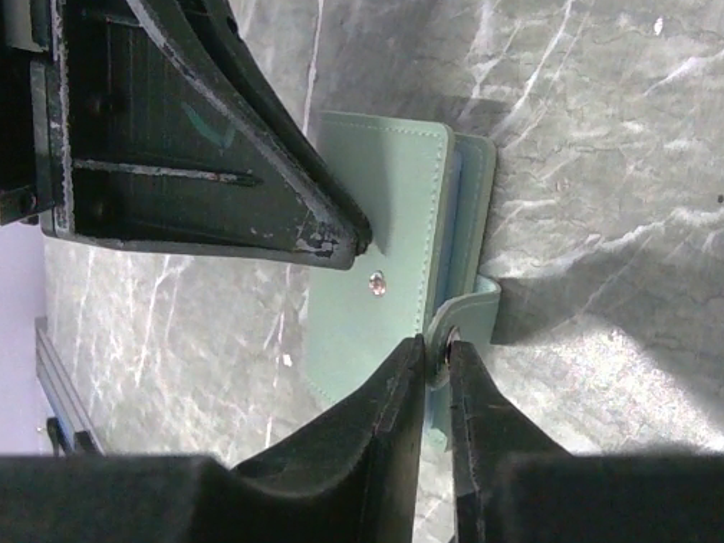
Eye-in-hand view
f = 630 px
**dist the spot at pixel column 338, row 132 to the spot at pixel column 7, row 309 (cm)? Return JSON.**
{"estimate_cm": 68.4}

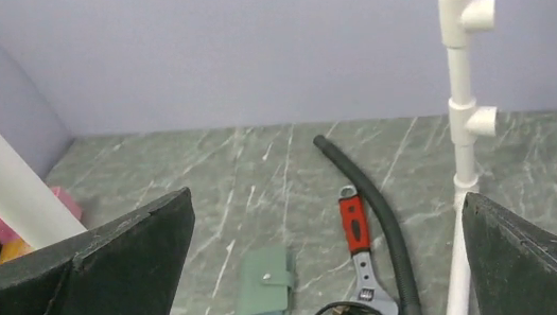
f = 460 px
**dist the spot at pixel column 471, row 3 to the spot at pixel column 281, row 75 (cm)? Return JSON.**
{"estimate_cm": 44.3}

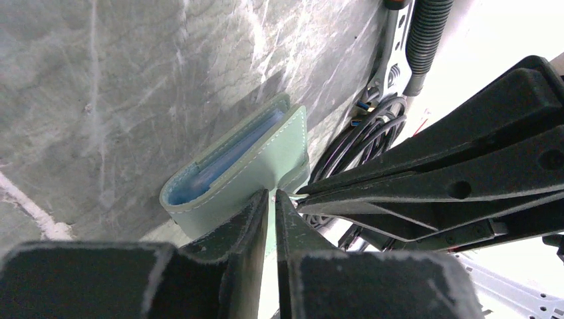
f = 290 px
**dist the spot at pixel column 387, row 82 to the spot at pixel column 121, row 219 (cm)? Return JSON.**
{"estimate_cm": 20.5}

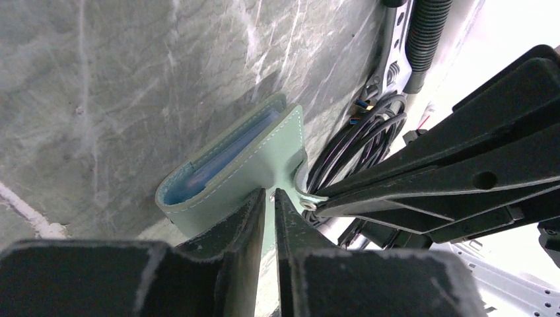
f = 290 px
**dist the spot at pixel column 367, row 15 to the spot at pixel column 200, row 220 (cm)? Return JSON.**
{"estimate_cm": 15.4}

